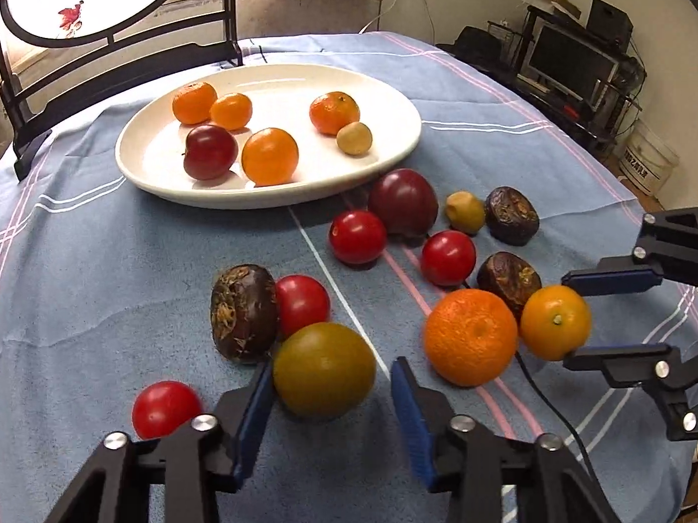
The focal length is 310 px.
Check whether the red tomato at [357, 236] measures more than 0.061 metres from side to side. No
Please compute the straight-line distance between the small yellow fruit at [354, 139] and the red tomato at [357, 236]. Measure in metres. Approximately 0.098 metres
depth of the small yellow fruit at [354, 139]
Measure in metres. Approximately 0.205 metres
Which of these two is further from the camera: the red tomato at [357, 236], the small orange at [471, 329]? The red tomato
